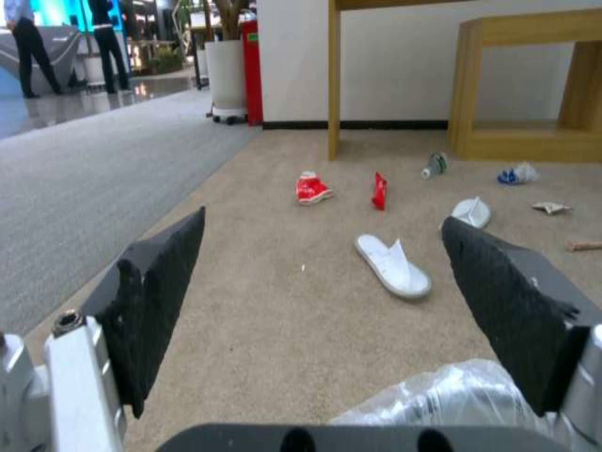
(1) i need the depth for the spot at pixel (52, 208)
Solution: Around 49.4 inches.
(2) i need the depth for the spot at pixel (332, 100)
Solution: Around 58.0 inches.
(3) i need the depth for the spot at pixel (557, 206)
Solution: Around 38.6 inches.
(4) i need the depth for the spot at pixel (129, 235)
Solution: Around 40.7 inches.
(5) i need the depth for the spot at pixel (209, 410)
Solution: Around 19.9 inches.
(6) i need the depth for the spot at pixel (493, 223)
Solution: Around 37.7 inches.
